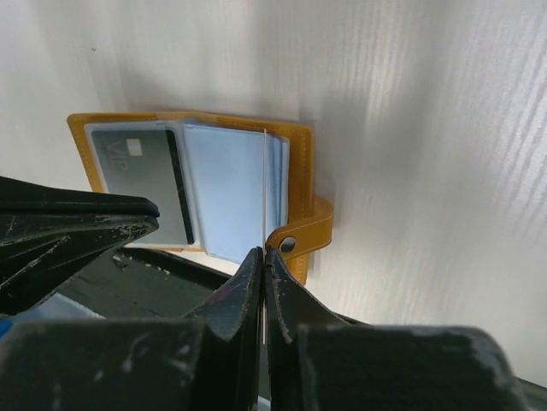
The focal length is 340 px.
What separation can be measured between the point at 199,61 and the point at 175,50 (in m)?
0.017

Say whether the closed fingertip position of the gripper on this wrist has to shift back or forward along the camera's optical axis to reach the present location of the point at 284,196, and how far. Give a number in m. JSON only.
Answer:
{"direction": "forward", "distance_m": 0.037}

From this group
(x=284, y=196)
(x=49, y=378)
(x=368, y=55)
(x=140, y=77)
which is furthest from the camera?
(x=140, y=77)

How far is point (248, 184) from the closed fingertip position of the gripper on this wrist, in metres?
0.058

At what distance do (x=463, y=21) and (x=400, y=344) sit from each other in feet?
0.445

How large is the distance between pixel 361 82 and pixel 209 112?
0.089 m

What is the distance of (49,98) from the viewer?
0.850ft

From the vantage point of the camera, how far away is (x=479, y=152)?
0.461ft

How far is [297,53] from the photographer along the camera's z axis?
0.512 feet

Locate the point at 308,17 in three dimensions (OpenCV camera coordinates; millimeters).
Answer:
(16, -84, 146)

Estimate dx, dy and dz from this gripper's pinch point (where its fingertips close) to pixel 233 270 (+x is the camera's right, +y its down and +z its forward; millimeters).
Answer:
(-26, 26, 105)

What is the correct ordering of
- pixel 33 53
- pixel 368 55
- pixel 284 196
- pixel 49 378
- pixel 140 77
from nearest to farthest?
pixel 49 378, pixel 368 55, pixel 284 196, pixel 140 77, pixel 33 53

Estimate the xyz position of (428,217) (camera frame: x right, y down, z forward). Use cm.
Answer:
(7.6, 0.5, 16.4)

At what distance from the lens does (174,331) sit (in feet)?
0.108

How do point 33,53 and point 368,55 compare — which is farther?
point 33,53

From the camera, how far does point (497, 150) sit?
0.137 m

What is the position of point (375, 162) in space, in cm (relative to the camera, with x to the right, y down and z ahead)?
(5.0, -2.2, 16.3)

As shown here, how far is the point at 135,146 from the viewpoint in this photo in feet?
0.670

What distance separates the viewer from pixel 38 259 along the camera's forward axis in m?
0.149

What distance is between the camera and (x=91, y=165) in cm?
22.2

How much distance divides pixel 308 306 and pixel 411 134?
0.103 meters

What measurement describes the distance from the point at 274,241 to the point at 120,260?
0.230 metres

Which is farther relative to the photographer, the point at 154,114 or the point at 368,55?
the point at 154,114

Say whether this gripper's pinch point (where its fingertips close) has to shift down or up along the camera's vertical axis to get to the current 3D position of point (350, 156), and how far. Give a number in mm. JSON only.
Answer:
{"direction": "up", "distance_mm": 46}

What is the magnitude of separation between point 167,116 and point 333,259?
0.431ft

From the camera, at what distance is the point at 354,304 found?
213mm

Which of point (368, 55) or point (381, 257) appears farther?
point (381, 257)
